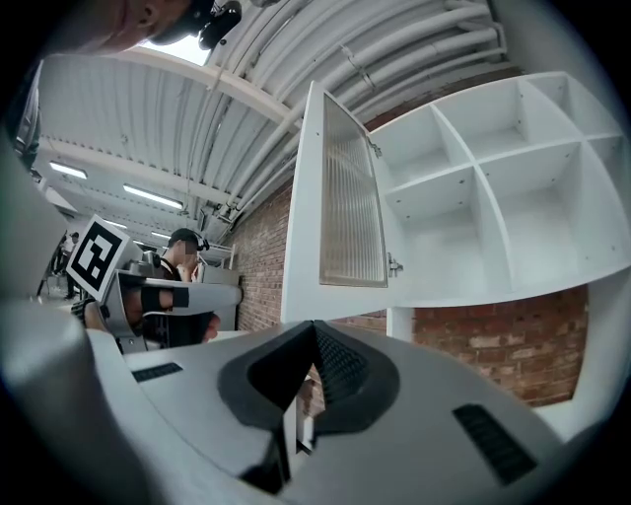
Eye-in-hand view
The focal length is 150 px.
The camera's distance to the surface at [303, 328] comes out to 0.3 ft.
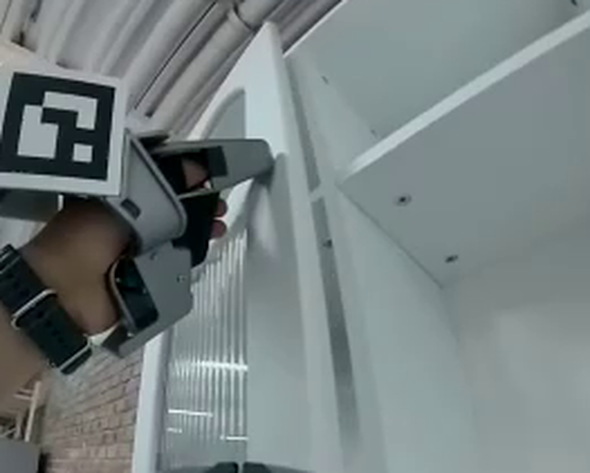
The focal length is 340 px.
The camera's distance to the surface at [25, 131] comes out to 0.4 ft.
